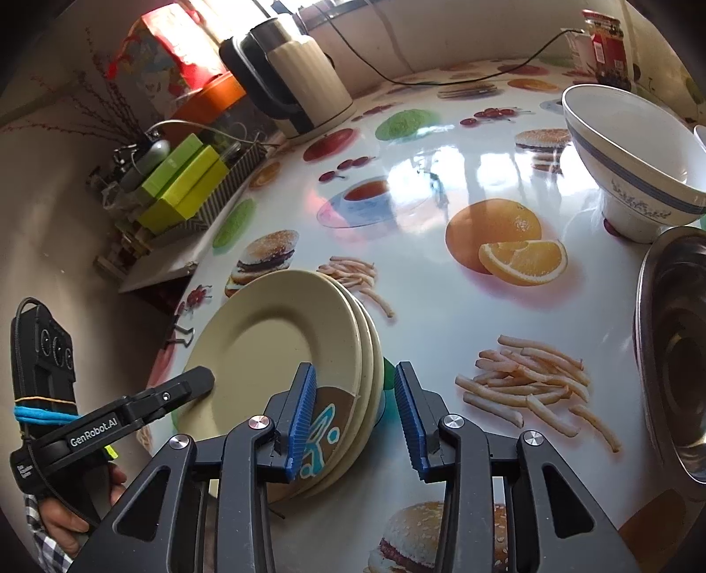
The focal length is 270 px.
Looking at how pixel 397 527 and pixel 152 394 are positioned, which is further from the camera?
pixel 152 394

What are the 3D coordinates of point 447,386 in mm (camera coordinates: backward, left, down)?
(-121, -46, 42)

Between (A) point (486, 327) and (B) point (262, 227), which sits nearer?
(A) point (486, 327)

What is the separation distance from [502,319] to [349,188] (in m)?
0.190

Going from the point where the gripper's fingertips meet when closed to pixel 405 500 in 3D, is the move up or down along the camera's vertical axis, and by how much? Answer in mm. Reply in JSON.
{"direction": "down", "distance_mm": 57}

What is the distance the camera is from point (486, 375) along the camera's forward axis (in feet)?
0.374

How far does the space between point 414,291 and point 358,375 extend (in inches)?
2.70

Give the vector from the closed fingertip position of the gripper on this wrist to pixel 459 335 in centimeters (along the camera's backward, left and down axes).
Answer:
(-0.2, -5.4, -1.8)

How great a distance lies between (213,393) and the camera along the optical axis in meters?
0.161

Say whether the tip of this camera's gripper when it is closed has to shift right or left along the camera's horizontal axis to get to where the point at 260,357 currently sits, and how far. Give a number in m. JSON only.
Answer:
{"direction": "left", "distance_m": 0.057}

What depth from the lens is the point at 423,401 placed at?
8.9 cm

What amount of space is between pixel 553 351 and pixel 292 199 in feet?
0.953

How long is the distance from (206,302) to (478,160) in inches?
12.15

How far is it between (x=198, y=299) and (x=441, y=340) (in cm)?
27.8

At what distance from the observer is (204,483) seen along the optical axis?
0.062m

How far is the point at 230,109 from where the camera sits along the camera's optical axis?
0.447 metres

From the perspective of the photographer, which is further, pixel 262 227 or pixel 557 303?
pixel 262 227

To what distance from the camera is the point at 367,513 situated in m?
0.102

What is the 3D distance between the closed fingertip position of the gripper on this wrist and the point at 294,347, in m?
0.038

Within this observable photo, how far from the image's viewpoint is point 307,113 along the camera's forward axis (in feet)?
1.167

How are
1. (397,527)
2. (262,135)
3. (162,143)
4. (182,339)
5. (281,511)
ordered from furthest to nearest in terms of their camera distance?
(262,135) → (162,143) → (182,339) → (281,511) → (397,527)

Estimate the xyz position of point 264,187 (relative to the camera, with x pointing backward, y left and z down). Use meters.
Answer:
(-0.363, 0.131, -0.167)

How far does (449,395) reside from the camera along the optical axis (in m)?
0.118

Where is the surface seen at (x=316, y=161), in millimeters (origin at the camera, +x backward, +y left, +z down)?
(-326, 48, -183)

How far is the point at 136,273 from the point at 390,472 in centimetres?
86.4

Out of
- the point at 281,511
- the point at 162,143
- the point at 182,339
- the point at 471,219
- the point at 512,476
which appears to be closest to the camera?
the point at 512,476

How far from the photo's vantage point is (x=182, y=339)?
26.4 cm
